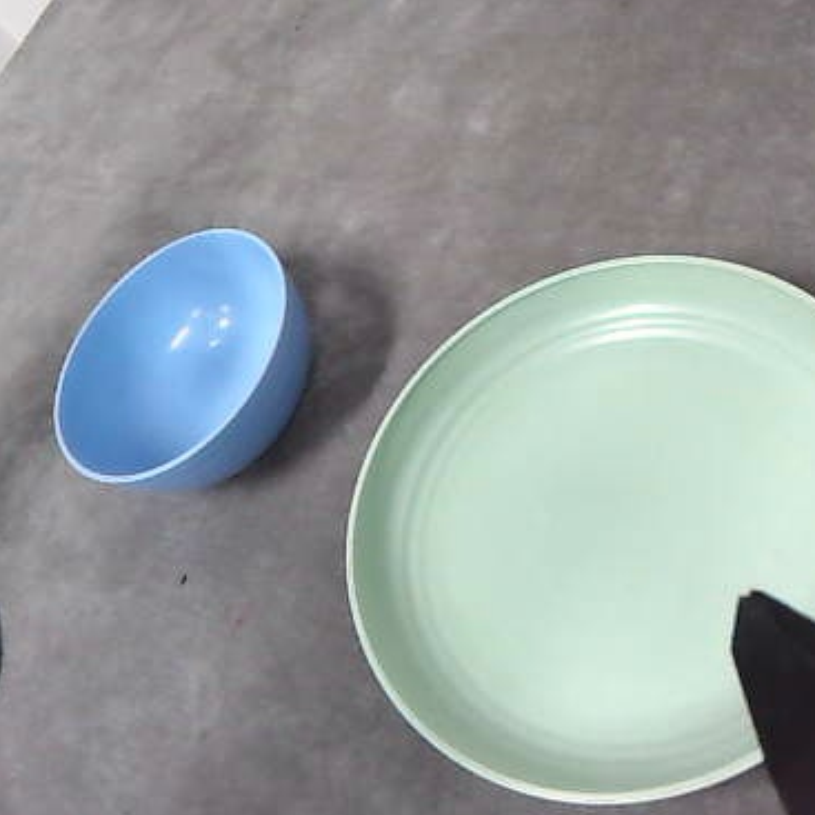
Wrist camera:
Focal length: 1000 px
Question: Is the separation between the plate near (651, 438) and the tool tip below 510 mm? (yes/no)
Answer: Yes.

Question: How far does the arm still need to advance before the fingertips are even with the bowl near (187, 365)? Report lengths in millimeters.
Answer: 382 mm.

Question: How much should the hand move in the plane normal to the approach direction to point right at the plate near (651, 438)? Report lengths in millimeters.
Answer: Right 105 mm, down 80 mm.

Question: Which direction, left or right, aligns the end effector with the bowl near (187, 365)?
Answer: Left.

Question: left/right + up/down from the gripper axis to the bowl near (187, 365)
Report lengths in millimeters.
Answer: Left 93 mm, down 105 mm.

